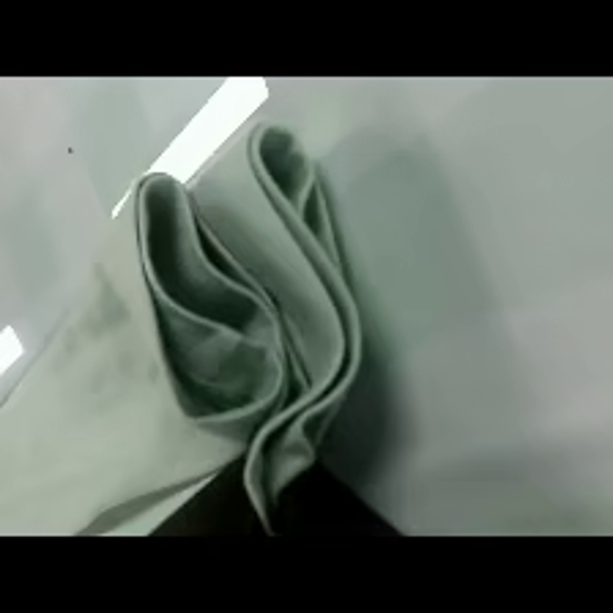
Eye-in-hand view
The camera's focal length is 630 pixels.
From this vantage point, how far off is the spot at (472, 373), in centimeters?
It's about 13 cm away.

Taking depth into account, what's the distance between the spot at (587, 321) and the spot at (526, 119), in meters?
roughly 0.04 m

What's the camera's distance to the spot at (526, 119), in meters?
The spot at (526, 119) sits about 0.12 m away.

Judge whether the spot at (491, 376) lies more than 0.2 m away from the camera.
No

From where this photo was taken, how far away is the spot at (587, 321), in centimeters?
Depth: 11 cm.

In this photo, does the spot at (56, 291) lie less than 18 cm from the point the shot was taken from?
No

